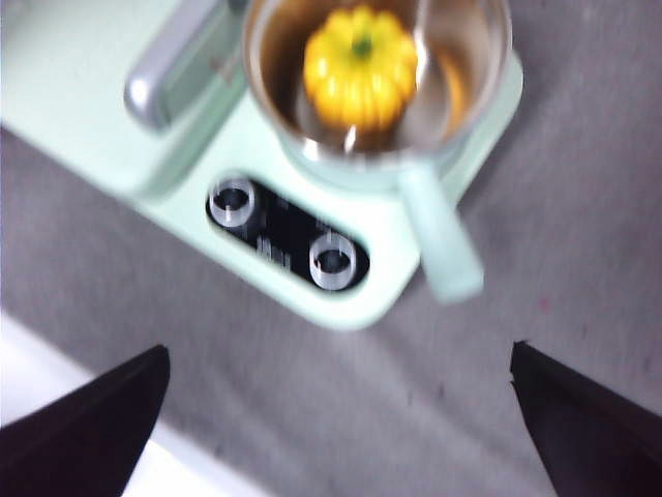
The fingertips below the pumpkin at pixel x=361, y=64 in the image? yes
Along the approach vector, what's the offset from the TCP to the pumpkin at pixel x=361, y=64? 223 millimetres
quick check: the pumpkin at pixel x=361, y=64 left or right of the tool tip right
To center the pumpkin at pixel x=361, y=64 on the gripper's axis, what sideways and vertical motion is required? 14 millimetres right, then 73 millimetres up
